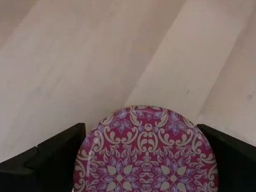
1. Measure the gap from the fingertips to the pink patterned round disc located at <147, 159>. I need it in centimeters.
about 3.1 cm
